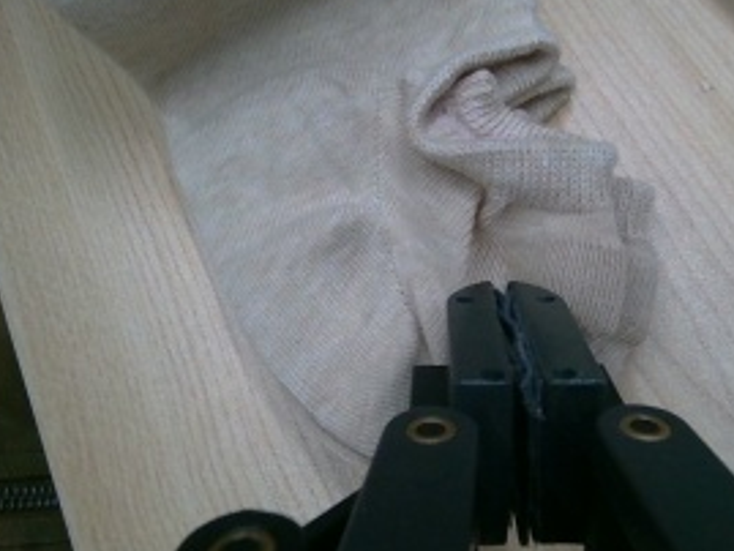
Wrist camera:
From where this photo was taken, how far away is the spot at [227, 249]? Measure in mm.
It's 133 millimetres away.
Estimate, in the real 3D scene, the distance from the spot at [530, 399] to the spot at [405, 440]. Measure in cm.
Best guess: 1.6 centimetres.
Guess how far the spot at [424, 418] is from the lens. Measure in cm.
It's about 6.3 centimetres away.
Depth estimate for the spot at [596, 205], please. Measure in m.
It's 0.094 metres away.
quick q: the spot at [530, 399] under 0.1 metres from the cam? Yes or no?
Yes.
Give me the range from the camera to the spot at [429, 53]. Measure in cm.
It's roughly 12.5 centimetres from the lens.
